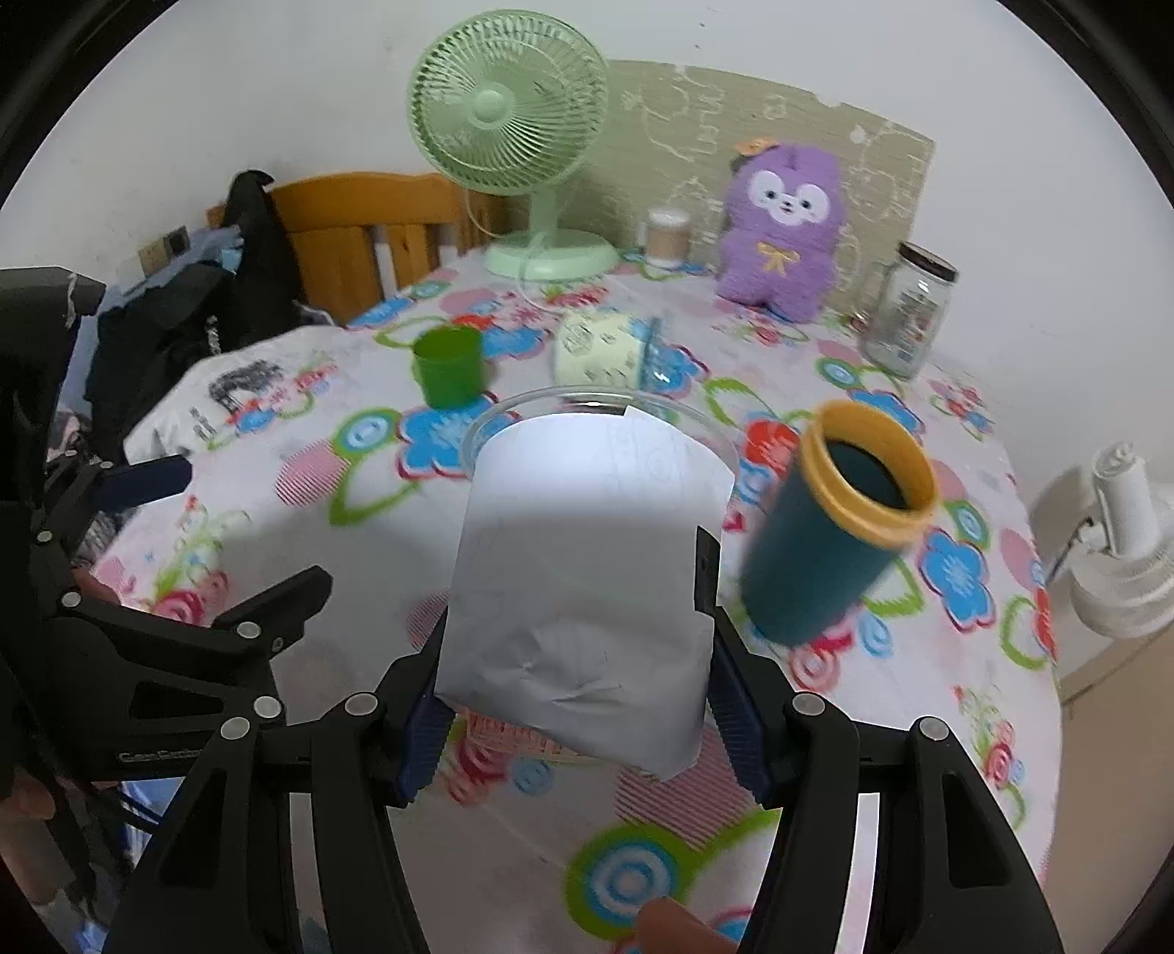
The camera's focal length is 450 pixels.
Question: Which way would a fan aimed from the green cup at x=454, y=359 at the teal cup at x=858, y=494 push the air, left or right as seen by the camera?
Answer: right

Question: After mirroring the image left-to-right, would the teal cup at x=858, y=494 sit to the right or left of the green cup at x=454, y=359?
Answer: left

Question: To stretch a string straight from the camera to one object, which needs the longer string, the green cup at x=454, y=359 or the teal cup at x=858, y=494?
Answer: the green cup

